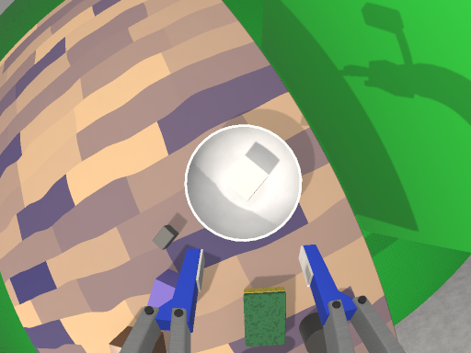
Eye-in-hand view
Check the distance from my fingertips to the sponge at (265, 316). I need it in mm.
183 mm
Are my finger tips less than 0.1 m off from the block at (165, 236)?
no
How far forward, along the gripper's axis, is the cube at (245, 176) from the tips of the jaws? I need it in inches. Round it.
5 in
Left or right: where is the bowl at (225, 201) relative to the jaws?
left
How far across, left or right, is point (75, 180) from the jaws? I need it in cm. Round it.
28 cm to the left
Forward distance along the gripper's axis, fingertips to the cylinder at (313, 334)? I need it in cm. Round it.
2 cm
